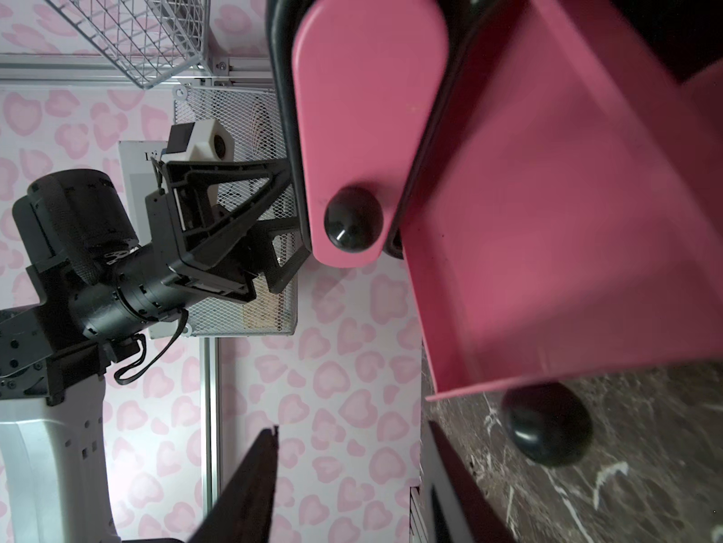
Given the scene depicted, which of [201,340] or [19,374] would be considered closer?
[19,374]

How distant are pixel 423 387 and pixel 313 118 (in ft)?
1.679

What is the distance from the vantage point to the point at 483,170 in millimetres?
161

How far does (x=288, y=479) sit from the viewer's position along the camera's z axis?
59.8cm

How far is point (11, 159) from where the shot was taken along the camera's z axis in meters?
0.503

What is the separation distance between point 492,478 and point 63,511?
0.382m

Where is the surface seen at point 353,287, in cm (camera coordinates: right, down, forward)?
(-2.0, 2.9, 58.7)

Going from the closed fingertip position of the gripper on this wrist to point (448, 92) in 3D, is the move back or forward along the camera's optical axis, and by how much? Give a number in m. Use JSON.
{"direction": "forward", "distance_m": 0.018}

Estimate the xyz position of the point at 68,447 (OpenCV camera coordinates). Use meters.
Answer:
(-0.236, 0.132, 0.219)

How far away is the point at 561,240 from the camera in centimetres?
13.0

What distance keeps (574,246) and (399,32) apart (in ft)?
0.314

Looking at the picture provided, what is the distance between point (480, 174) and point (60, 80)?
0.732 m

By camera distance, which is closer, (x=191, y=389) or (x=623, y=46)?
(x=623, y=46)

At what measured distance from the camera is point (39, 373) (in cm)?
19.9

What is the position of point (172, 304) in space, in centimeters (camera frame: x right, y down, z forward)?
(-14.5, 2.4, 21.8)

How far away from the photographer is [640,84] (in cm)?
7.7

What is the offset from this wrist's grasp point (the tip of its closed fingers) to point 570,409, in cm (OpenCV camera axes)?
(7.9, -0.5, 2.2)

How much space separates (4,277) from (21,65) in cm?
36.2

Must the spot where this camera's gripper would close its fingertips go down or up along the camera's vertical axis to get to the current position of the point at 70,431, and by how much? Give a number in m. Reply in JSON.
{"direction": "down", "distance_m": 0.069}

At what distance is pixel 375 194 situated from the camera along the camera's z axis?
0.501 feet

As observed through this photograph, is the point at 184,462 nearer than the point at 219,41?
No

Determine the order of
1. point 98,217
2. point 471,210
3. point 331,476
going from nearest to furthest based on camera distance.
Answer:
point 471,210
point 98,217
point 331,476

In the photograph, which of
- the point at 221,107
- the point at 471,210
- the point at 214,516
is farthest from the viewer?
the point at 221,107

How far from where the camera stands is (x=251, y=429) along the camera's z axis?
1.919ft

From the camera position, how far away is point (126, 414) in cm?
55.8

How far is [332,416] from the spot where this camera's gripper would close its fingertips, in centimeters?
55.3
